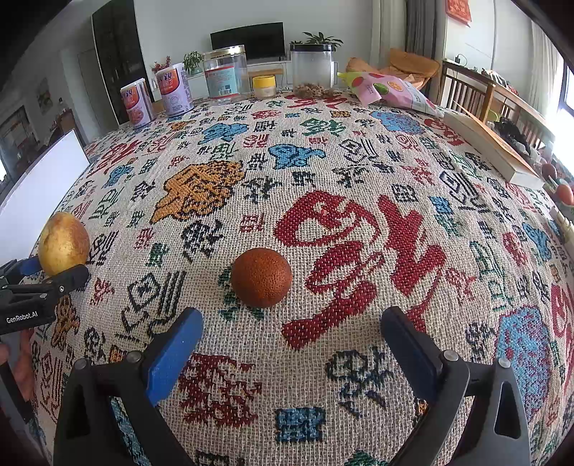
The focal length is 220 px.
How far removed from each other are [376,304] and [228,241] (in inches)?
4.10

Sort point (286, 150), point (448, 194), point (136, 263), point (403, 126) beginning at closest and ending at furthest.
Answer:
point (136, 263), point (448, 194), point (286, 150), point (403, 126)

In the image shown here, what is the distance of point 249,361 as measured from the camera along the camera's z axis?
101mm

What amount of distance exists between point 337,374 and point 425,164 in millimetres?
230

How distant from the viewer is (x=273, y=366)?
3.89 inches

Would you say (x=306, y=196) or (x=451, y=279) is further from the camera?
(x=306, y=196)

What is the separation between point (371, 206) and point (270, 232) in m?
0.081

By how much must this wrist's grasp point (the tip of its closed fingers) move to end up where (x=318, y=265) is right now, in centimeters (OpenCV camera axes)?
(1.6, -2.5, 0.4)

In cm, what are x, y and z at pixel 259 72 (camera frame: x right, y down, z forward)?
(-33.5, -188.8, 183.4)

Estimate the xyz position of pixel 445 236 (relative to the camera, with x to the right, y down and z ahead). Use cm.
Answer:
(11.9, -0.8, 14.0)

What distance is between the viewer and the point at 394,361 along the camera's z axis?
9.5cm

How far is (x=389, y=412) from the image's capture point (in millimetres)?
78

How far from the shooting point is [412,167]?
18.8cm

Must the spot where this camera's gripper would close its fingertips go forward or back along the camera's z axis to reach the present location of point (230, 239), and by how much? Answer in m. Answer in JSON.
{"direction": "forward", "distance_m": 0.021}

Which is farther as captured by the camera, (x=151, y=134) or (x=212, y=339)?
(x=151, y=134)

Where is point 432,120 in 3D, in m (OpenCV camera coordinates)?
(0.270, -0.241, 0.305)

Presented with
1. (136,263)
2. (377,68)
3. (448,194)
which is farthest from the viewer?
(377,68)

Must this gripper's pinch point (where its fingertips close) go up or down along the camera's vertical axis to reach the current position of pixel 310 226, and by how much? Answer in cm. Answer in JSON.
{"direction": "up", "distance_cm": 5.1}

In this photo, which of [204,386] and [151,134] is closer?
[204,386]

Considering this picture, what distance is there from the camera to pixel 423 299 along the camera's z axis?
11.4cm

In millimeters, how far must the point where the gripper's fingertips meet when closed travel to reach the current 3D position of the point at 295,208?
75

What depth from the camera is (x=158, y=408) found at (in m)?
0.081

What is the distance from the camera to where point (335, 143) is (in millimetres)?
224

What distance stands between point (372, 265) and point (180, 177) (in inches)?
7.88

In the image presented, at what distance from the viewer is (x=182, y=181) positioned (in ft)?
0.653

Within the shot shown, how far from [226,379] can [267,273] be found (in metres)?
0.059

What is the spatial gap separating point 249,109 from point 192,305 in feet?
1.140
